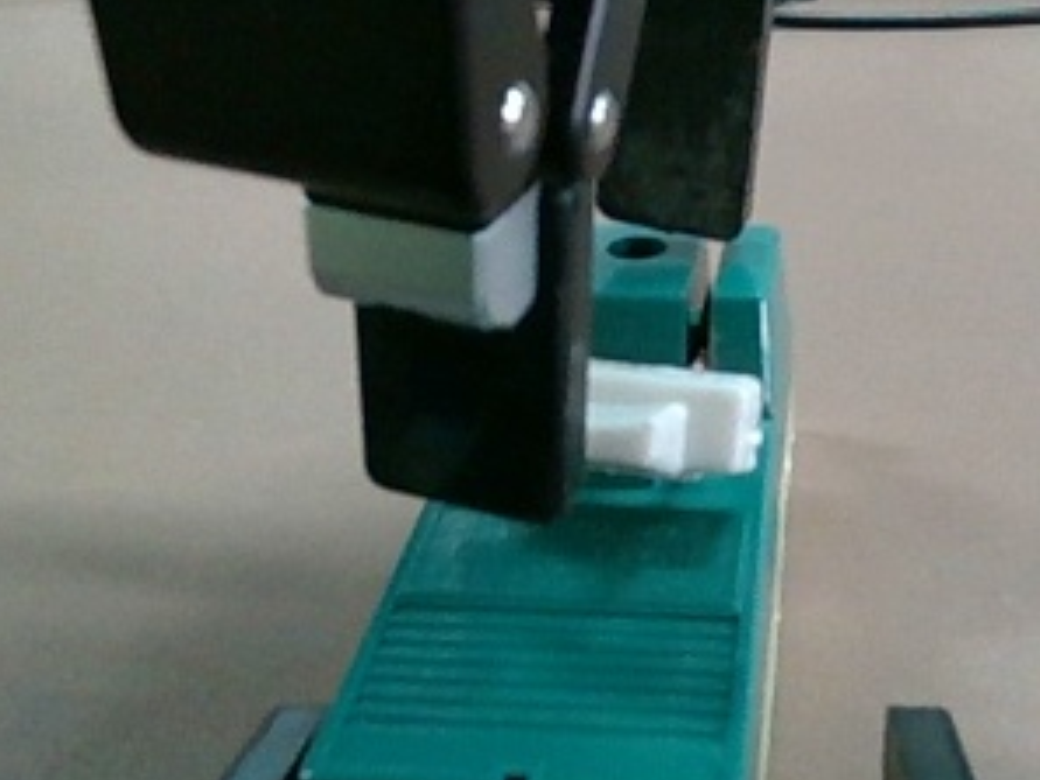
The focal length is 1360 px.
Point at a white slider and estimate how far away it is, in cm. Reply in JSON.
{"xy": [674, 424], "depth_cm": 15.2}
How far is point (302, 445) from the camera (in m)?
0.240
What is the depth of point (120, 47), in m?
0.104
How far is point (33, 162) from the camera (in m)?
0.385
